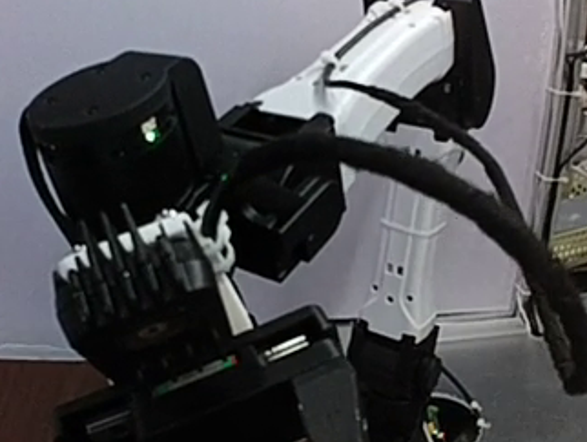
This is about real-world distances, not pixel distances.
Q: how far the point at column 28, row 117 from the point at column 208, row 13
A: approx 18.9 inches
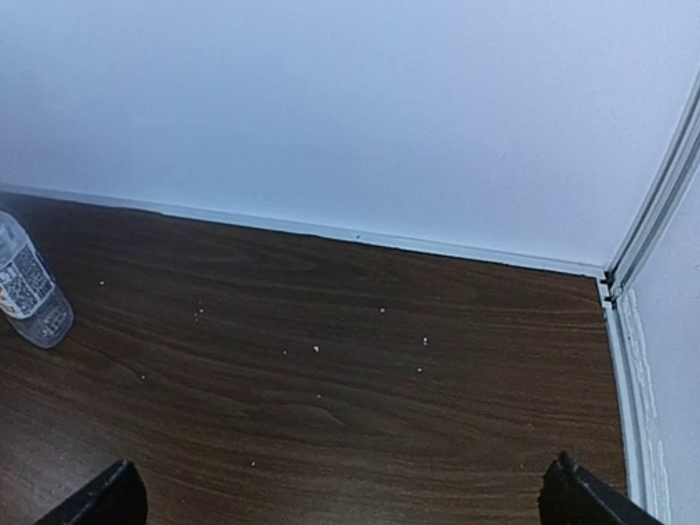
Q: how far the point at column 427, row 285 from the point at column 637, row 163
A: approx 11.3 inches
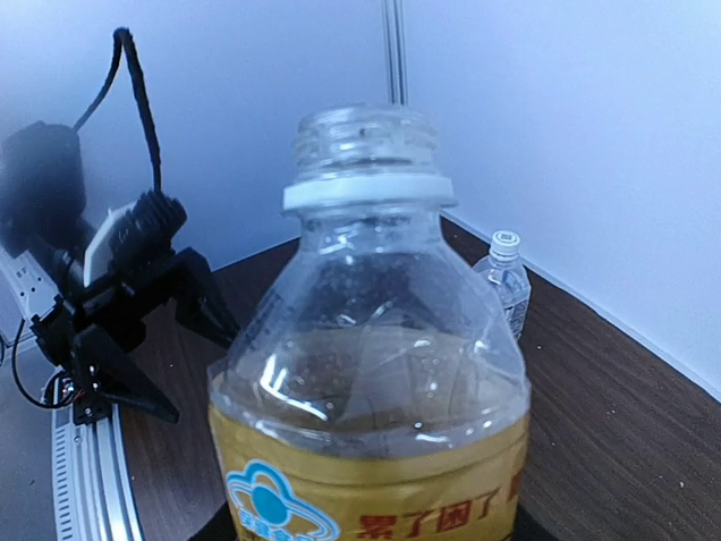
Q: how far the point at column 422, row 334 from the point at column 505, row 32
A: approx 25.4 inches
